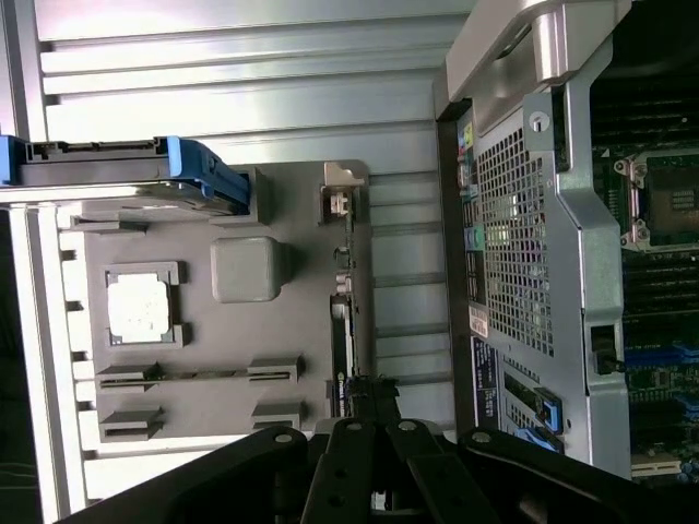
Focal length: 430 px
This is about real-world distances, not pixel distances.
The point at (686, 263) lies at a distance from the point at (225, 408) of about 14.5 inches.
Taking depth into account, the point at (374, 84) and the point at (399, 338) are 7.8 inches apart.
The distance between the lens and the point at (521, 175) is 8.5 inches.
